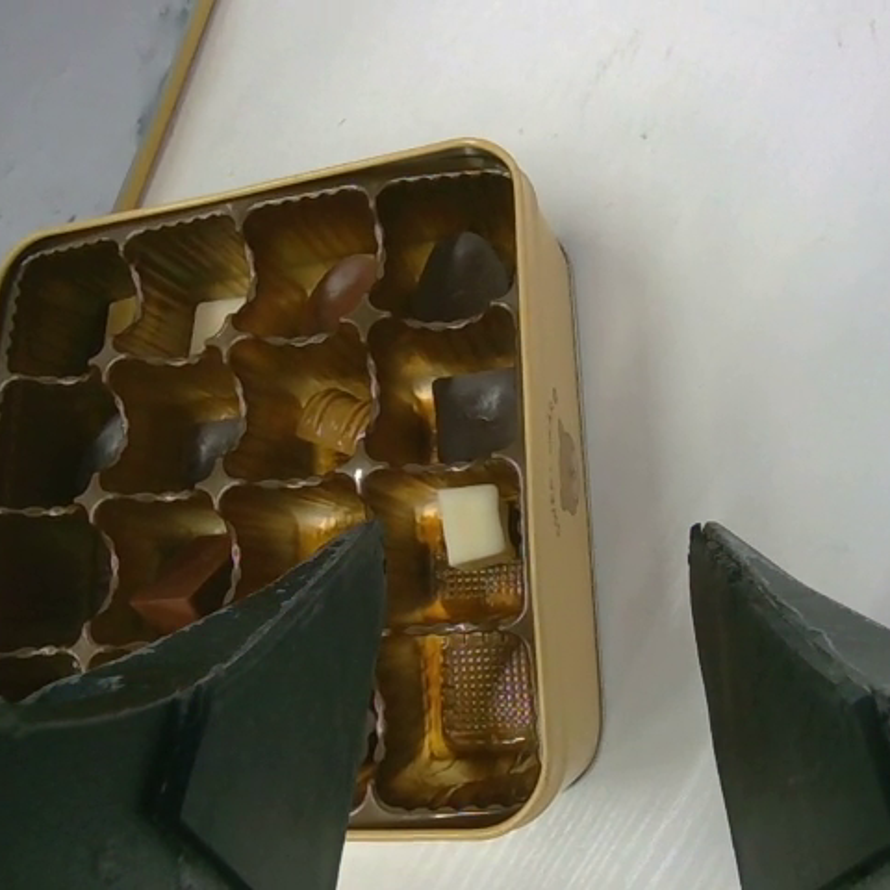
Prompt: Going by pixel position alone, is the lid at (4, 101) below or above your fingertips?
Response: Above.

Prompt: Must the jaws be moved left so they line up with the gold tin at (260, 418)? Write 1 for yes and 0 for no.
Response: 1

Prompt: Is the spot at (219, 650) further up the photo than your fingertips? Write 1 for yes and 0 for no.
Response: 0.

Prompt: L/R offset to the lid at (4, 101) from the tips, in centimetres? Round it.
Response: Left: 24 cm.

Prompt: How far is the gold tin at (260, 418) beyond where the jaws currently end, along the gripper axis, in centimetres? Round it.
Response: 7 cm.

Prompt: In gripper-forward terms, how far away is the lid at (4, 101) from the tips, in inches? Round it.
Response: 10 in.

